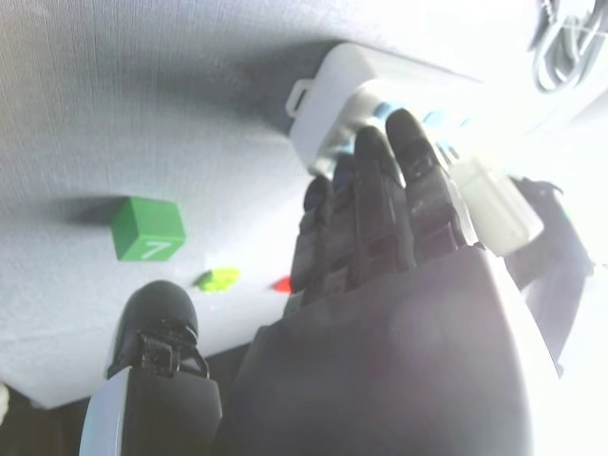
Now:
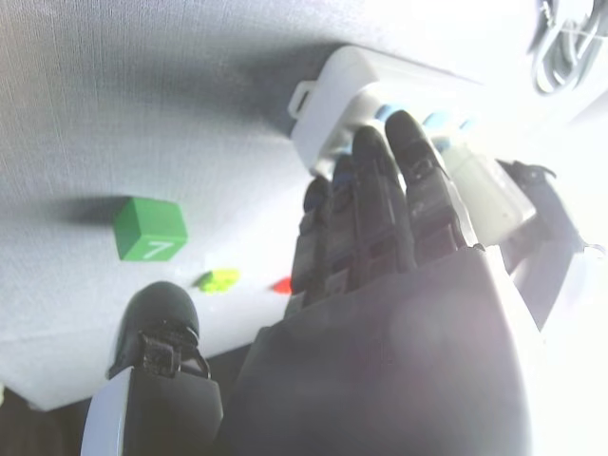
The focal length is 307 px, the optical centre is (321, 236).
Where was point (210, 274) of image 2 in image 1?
[210, 273]
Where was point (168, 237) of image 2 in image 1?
[166, 236]
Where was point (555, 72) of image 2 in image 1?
[556, 69]
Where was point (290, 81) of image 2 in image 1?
[287, 79]
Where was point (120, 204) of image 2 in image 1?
[117, 204]
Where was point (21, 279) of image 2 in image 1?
[20, 279]
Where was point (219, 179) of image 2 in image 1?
[217, 178]
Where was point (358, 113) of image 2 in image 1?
[357, 111]
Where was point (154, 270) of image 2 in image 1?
[153, 269]
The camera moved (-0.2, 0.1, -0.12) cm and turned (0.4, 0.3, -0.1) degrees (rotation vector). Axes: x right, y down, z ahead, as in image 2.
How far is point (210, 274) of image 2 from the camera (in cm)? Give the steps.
Same point in image 1: (210, 273)
Lens distortion: small
Corrected for the turn = (210, 273) rotated by (-0.4, -0.3, 0.1) degrees = (208, 275)
Parallax in x = 208 - 210 = -2 px, too small to triangulate
Depth by eye ≈ 30.3 cm
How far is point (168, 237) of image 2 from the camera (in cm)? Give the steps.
Same point in image 1: (166, 236)
Lens distortion: small
Corrected for the turn = (166, 236) rotated by (-0.4, -0.3, 0.1) degrees = (164, 238)
Parallax in x = 164 - 168 = -4 px, too small to triangulate
Depth by eye ≈ 18.1 cm
